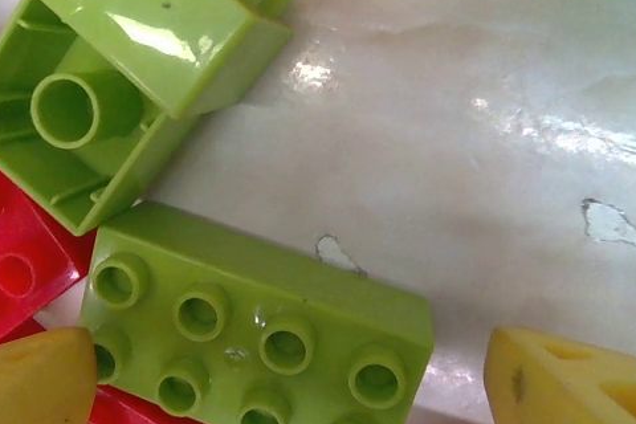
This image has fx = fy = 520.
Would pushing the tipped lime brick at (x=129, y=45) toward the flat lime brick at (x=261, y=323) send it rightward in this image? Yes
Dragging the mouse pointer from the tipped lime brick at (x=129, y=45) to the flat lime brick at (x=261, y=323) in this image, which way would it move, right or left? Right
